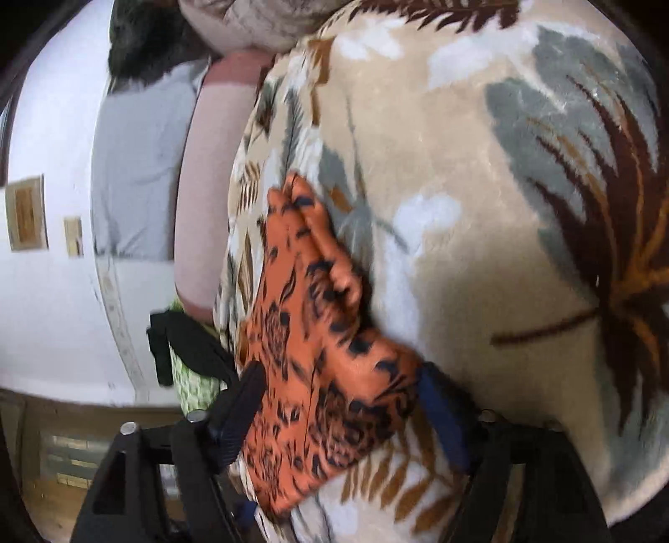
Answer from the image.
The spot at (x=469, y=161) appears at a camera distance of 8 cm.
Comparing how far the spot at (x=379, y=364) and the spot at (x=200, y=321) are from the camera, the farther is the spot at (x=200, y=321).
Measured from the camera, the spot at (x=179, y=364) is 68 cm away.
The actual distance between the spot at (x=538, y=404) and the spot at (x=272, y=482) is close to 33 cm.
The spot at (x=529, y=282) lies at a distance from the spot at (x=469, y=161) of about 5 cm.
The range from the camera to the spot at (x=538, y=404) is 6 cm.
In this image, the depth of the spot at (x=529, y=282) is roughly 7 cm.
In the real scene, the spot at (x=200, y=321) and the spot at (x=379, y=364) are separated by 81 cm, point to point.
